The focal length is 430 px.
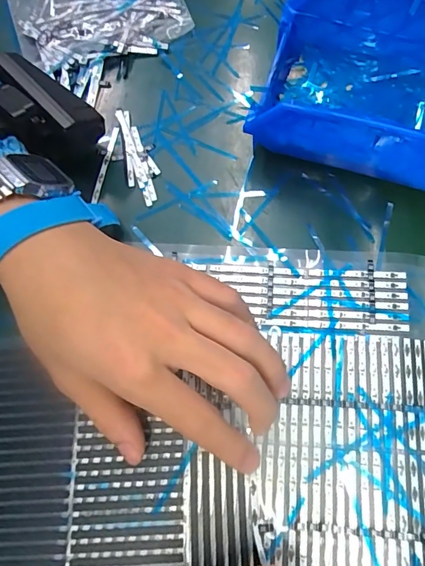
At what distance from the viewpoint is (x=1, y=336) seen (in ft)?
0.938

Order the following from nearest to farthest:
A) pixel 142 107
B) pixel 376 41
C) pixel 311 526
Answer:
pixel 311 526 < pixel 376 41 < pixel 142 107

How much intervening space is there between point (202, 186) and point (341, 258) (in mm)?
107

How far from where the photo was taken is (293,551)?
24.0 cm

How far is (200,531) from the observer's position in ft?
0.815

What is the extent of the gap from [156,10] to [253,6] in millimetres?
77

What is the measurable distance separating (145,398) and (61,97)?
0.624 ft

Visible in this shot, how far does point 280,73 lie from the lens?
0.943 ft

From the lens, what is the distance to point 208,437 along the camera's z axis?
22.9cm

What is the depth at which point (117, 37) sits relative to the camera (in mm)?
310

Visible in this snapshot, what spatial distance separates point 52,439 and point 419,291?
0.238 m

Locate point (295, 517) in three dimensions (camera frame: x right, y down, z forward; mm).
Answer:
(47, 126, 243)

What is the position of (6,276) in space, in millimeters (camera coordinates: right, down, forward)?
(-103, -5, 228)

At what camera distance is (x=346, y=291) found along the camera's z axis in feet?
0.860

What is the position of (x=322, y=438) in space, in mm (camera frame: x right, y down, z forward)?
(64, 88, 248)

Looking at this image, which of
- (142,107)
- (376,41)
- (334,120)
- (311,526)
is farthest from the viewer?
(142,107)

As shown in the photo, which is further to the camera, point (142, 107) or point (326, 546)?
point (142, 107)

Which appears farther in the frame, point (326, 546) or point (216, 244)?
point (216, 244)

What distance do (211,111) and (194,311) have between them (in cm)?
16.2

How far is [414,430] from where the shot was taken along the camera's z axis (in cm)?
23.9

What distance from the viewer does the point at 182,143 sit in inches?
11.88

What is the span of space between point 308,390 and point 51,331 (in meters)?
0.145

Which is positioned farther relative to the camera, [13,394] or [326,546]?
[13,394]
